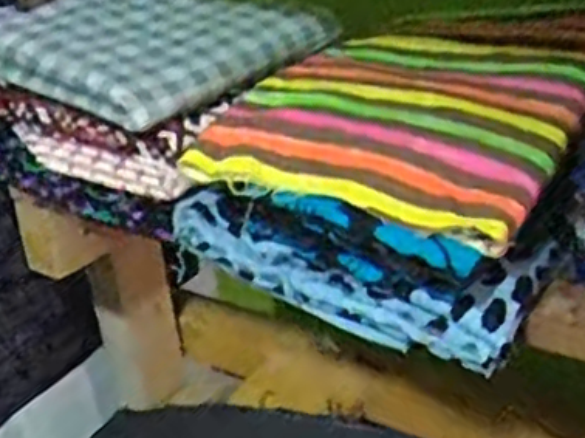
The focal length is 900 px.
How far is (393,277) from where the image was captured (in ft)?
1.50

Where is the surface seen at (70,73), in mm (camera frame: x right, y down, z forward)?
(-132, -86, 544)

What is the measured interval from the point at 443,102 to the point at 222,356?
395 mm

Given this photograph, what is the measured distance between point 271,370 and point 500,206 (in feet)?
1.32

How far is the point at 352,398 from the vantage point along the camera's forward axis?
30.11 inches

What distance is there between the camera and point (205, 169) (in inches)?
19.56

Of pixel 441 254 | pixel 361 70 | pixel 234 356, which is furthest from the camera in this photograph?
pixel 234 356

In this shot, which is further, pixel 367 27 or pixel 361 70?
pixel 367 27

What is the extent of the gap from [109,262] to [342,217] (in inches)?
14.18

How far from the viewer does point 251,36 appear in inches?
23.46

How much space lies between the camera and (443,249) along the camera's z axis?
436 mm

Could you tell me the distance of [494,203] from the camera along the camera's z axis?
0.44m

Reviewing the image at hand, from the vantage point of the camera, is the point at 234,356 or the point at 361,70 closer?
the point at 361,70

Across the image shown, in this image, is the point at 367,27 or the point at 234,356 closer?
the point at 234,356

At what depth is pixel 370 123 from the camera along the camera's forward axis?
50.1cm

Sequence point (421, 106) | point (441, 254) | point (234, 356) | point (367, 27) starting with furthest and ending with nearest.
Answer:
1. point (367, 27)
2. point (234, 356)
3. point (421, 106)
4. point (441, 254)

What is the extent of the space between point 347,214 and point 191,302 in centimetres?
38.8

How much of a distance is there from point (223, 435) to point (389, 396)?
0.14m

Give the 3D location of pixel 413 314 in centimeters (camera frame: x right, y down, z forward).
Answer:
(6.2, 4.9, 45.9)

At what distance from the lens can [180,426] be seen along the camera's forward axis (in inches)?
29.44

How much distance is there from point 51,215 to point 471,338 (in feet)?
1.07

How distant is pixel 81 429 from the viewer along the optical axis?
87.5 centimetres

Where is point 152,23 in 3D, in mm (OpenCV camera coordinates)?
(-94, -131, 612)
